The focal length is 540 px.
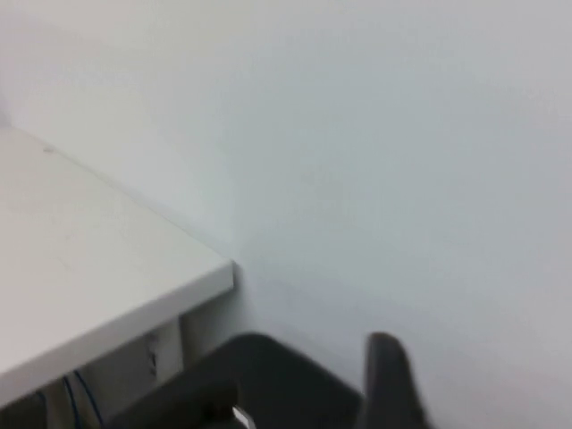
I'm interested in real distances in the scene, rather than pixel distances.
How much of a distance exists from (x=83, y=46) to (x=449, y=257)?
0.53 m

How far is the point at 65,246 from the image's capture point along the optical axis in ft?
2.14

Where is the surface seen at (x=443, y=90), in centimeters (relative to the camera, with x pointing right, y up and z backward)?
(10.7, 9.1, -36.6)

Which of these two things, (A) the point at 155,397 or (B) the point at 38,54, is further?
(B) the point at 38,54

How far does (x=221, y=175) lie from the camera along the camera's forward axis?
59.9cm

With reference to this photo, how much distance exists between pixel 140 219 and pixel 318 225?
0.30 metres

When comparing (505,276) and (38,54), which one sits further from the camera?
(38,54)

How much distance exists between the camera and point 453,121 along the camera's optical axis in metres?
0.37

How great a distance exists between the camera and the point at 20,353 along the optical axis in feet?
1.63

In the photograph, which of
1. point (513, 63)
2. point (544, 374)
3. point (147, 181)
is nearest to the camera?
point (513, 63)

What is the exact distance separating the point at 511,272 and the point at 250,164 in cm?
27.5

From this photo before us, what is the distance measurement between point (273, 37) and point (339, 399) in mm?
317

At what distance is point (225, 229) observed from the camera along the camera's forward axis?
24.91 inches

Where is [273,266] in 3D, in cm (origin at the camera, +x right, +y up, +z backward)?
(-1.2, -4.5, -59.6)

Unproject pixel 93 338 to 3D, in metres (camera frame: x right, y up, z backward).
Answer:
(-0.186, -0.109, -0.532)

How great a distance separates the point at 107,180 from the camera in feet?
2.63

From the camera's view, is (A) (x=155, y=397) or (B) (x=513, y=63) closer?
(B) (x=513, y=63)

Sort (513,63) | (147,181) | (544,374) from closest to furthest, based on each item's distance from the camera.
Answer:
1. (513,63)
2. (544,374)
3. (147,181)

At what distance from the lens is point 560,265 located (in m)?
0.36

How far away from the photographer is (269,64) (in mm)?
475

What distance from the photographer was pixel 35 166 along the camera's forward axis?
852 millimetres

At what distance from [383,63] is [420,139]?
6.1 centimetres

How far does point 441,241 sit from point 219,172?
0.27 metres
